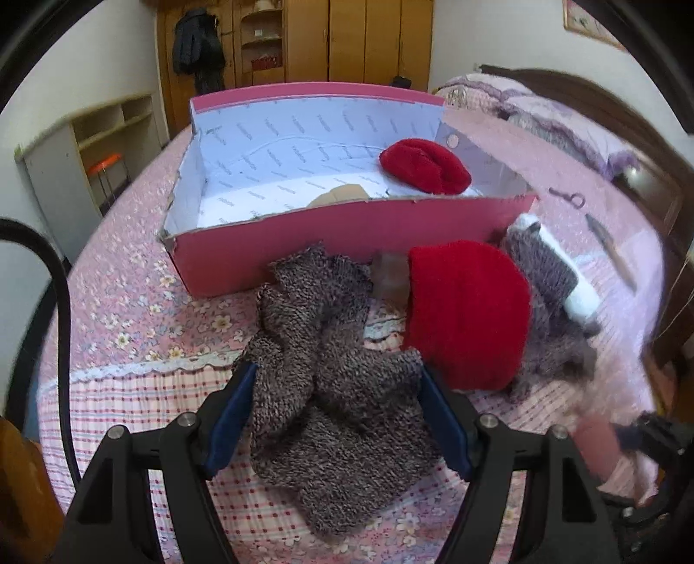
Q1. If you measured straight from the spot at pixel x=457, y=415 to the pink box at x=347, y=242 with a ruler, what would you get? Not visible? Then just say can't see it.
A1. 10.1cm

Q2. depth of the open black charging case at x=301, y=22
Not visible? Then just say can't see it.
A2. can't see it

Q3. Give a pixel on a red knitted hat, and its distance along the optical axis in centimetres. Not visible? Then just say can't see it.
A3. x=469, y=313, 11.0cm

